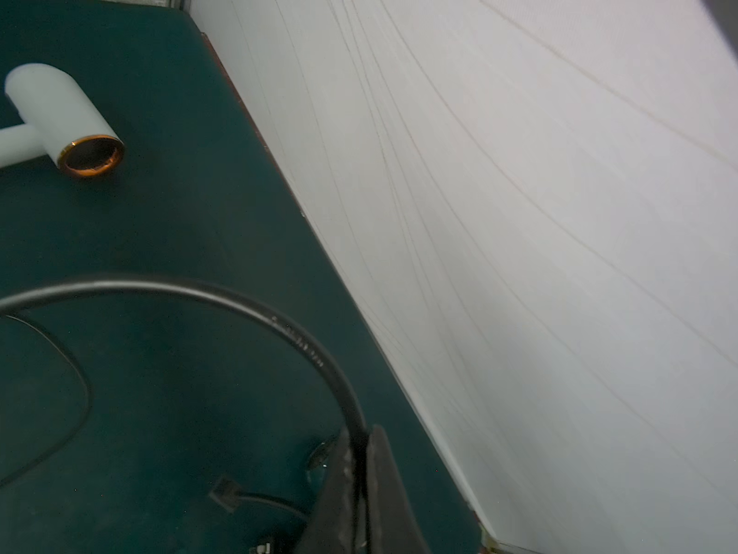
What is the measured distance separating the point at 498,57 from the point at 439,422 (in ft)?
1.816

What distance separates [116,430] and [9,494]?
86mm

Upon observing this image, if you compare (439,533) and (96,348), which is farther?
(439,533)

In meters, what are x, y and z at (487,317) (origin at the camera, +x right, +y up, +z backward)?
(0.175, -0.056, -0.476)

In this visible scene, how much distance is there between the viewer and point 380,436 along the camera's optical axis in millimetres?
87

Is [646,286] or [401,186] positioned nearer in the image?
[646,286]

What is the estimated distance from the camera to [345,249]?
614 mm

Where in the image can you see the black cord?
(199, 292)

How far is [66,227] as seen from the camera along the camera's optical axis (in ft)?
1.247

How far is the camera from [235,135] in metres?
0.586

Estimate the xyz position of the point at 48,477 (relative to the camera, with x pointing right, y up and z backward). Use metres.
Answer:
(-0.328, -0.190, -0.307)

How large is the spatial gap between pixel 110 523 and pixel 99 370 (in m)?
0.152

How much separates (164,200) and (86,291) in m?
0.472

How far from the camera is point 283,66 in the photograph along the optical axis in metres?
0.552

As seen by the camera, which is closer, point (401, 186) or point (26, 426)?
point (26, 426)

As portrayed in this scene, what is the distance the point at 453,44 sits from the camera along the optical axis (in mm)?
376

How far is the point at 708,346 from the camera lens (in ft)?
1.086

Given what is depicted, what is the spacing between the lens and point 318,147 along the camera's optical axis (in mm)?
567
